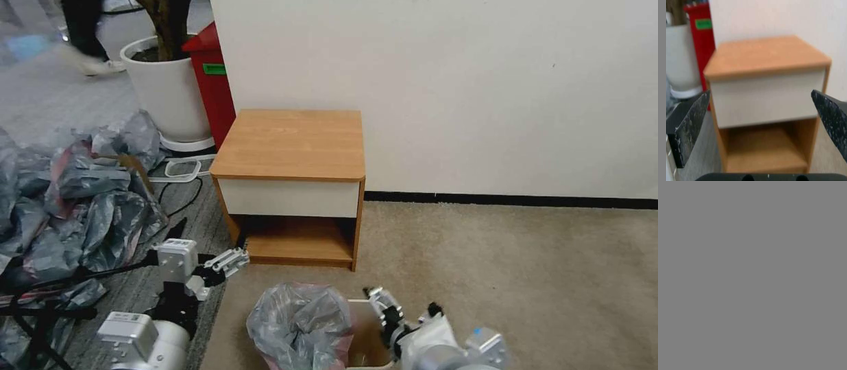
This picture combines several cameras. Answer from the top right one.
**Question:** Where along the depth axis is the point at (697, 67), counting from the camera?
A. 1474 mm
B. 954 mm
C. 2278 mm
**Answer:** B

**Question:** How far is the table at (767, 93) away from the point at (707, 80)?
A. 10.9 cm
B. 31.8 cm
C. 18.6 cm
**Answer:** C

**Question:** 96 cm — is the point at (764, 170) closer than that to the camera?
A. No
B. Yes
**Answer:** B

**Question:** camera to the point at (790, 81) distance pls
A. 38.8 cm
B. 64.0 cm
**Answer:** A

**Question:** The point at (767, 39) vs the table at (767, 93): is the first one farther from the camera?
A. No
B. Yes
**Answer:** B

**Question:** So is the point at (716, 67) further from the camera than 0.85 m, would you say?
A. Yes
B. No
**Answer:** B

